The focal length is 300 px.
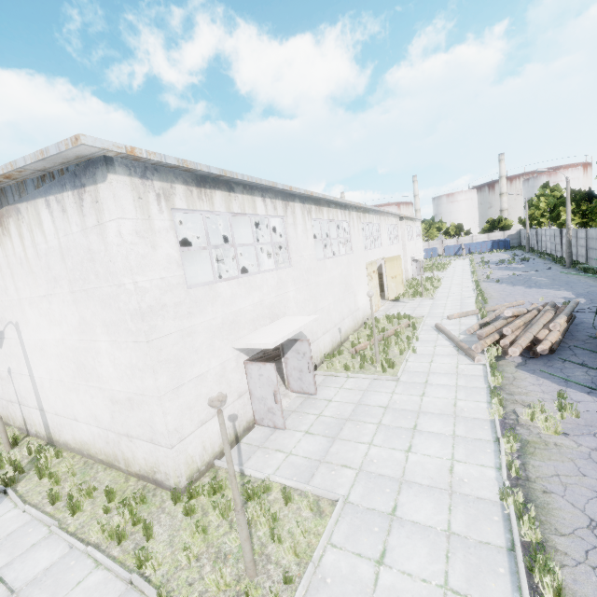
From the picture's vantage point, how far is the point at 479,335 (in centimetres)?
1275

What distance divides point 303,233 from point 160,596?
1198 cm

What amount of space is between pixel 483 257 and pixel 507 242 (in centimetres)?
1333

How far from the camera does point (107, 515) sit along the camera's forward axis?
7066 millimetres

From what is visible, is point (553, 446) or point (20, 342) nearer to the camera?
point (553, 446)

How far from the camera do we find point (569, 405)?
26.8ft

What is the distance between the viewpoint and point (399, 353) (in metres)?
14.1

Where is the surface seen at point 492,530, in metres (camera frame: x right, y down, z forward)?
(3.51, 4.19, 5.39)

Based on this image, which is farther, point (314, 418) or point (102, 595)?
point (314, 418)

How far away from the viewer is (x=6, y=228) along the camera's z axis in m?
9.02

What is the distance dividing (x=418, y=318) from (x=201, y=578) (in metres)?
18.0

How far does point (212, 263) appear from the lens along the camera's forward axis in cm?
870

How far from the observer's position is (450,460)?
7191mm

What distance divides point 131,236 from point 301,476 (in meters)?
6.93

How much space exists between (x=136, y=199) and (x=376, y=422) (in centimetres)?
888

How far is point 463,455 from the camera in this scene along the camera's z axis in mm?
7277

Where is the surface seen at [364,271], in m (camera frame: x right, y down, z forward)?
(4.68, -1.89, 21.25)

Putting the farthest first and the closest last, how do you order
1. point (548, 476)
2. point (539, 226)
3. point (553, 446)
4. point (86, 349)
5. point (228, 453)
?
point (539, 226) → point (86, 349) → point (553, 446) → point (548, 476) → point (228, 453)

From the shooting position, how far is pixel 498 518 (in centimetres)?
560

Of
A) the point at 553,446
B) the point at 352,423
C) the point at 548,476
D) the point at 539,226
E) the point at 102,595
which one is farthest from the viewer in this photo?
the point at 539,226

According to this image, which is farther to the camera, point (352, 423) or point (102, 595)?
point (352, 423)

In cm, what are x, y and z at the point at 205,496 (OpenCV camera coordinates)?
(-220, 469, 706)

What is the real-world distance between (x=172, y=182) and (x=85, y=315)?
4149mm
